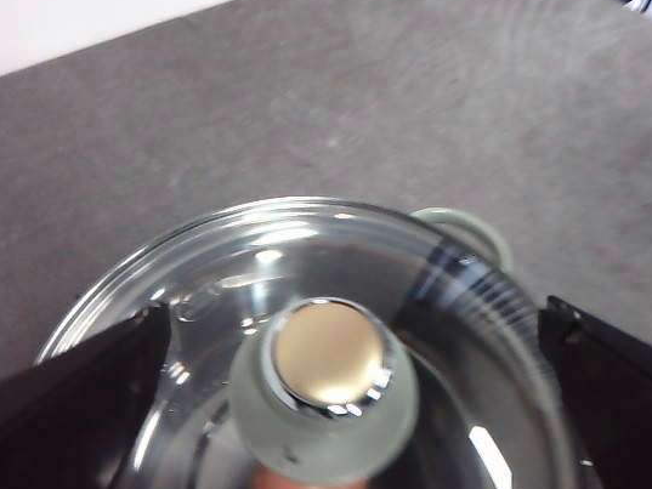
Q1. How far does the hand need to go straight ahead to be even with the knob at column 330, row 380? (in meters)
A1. 0.042

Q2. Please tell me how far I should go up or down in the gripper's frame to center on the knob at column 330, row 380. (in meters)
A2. 0.051 down

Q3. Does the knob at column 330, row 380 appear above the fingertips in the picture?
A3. no

